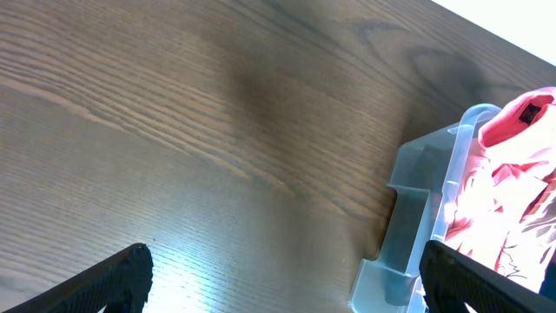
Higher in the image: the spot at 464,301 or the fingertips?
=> The fingertips
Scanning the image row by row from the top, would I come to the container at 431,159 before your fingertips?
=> Yes
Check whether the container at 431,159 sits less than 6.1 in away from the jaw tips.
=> No
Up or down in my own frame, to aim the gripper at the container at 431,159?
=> Down
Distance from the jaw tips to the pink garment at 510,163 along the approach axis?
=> About 6.0 in
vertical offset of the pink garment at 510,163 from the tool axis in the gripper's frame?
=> 1.7 in down
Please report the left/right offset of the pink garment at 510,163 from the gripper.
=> 8.2 in right
